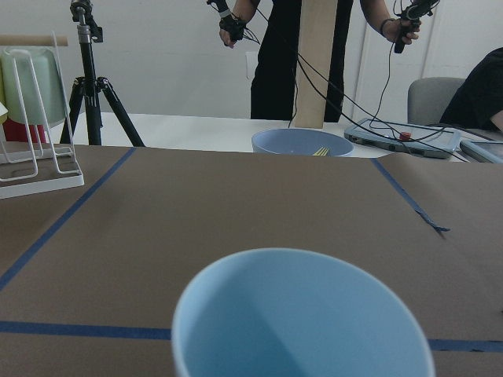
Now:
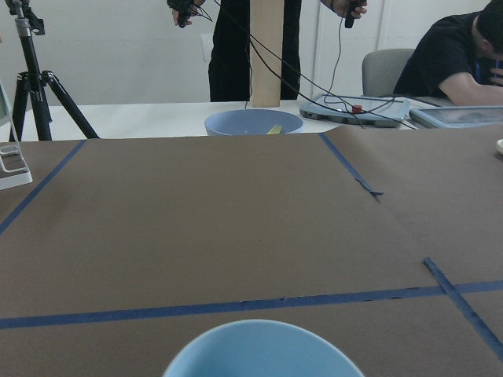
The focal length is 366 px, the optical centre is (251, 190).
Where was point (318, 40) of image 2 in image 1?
[362, 64]
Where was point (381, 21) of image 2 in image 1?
[428, 49]
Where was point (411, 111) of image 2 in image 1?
[462, 143]
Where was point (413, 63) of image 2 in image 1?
[463, 93]
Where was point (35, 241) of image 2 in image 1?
[86, 247]
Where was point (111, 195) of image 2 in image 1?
[161, 206]
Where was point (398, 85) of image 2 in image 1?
[445, 114]
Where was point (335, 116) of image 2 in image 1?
[382, 142]
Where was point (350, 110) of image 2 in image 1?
[397, 137]
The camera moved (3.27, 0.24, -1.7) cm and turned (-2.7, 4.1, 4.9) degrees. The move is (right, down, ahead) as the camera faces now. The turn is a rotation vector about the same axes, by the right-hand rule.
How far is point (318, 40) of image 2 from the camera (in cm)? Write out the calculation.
In image 1: (362, 64)
Lens distortion: small
Without the rotation = (362, 64) rotated by (2.7, -4.1, -4.9) degrees = (324, 39)
Shift in x = 324 - 318 = 6 px, too small to triangulate
Depth ≈ 237.3 cm
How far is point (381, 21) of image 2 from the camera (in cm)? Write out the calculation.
In image 1: (428, 49)
Lens distortion: small
Without the rotation = (428, 49) rotated by (2.7, -4.1, -4.9) degrees = (387, 20)
Shift in x = 387 - 381 = 6 px, too small to triangulate
Depth ≈ 237.7 cm
